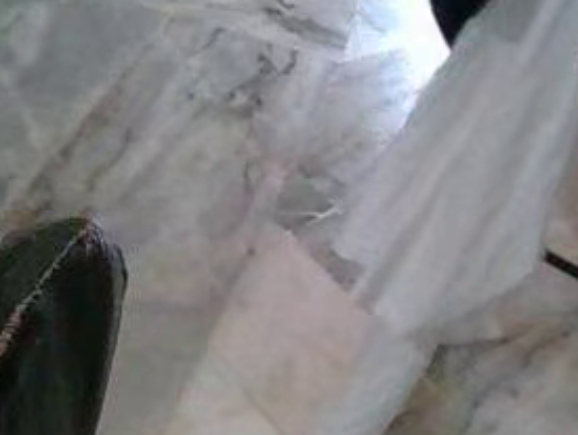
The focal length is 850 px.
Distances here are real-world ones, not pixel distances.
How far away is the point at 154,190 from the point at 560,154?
2.528 ft

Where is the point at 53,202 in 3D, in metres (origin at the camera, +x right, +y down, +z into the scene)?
(-0.308, -0.018, 1.140)

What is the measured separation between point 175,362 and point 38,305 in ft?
3.057

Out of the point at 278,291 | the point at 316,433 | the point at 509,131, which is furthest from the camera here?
the point at 278,291

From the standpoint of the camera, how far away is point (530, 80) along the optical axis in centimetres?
48.6

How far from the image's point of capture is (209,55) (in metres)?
1.462

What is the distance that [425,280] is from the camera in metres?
0.574

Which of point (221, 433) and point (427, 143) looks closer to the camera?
point (427, 143)

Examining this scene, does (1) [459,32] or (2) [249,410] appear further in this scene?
(2) [249,410]

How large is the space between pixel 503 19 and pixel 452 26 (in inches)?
1.69

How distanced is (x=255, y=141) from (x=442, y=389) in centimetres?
49.7

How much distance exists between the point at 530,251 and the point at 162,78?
956 mm

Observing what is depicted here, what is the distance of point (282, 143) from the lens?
1.324 m

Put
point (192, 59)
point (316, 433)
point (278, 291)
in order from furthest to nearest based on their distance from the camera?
point (192, 59), point (278, 291), point (316, 433)

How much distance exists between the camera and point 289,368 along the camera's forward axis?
1.010 metres

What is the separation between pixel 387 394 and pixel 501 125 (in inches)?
12.13

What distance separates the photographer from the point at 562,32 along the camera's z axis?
468 mm

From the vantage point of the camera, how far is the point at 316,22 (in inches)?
63.62

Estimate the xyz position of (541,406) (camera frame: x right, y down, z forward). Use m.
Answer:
(0.317, 0.238, 1.039)

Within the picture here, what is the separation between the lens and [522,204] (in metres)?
0.524

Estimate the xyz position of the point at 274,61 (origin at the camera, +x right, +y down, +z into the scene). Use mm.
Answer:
(-24, -267, 1492)

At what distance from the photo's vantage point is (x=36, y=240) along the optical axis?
0.301 ft
